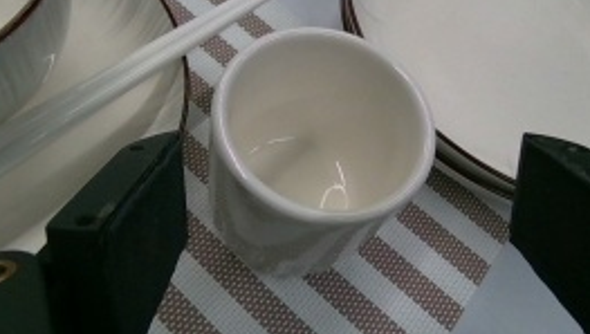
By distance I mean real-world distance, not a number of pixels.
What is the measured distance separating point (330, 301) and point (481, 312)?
60 mm

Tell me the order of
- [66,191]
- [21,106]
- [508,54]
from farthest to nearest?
[508,54]
[66,191]
[21,106]

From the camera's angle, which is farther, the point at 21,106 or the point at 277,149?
the point at 277,149

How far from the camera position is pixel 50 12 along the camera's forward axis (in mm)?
137

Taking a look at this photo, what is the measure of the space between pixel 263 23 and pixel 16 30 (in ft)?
0.417

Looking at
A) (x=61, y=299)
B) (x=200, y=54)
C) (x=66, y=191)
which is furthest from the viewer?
(x=200, y=54)

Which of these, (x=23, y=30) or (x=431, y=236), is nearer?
(x=23, y=30)

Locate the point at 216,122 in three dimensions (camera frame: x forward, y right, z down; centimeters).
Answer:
(12.7, -2.0, -1.2)

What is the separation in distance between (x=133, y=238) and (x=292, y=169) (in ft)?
0.413

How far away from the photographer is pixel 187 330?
6.72 inches

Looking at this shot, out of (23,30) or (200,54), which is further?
(200,54)

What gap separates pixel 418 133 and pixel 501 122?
0.100m

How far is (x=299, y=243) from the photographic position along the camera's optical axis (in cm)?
14.0

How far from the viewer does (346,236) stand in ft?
0.448

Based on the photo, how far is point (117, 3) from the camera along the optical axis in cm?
20.0

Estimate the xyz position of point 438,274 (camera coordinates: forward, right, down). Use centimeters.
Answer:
(19.4, 5.7, 4.2)

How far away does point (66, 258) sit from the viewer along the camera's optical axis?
0.068m

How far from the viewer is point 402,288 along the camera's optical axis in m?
0.189

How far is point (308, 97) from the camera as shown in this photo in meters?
0.172

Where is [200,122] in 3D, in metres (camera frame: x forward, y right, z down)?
(0.205, -0.039, -0.019)

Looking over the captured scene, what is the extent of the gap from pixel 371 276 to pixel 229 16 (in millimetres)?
114

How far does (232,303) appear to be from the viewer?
0.177 m

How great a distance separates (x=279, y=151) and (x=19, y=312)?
143mm
